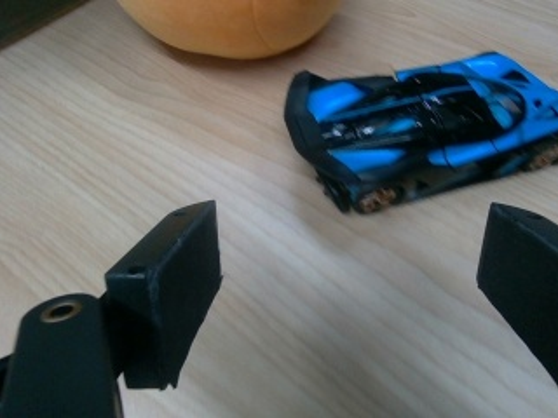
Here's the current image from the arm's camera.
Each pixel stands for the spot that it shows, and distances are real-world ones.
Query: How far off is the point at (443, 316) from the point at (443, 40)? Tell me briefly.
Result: Roughly 18.8 cm in a straight line.
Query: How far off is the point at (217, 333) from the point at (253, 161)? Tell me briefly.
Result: Roughly 8.6 cm in a straight line.
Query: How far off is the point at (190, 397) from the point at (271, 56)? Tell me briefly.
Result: Roughly 19.4 cm in a straight line.
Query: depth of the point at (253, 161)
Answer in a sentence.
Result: I'd estimate 19.5 cm.
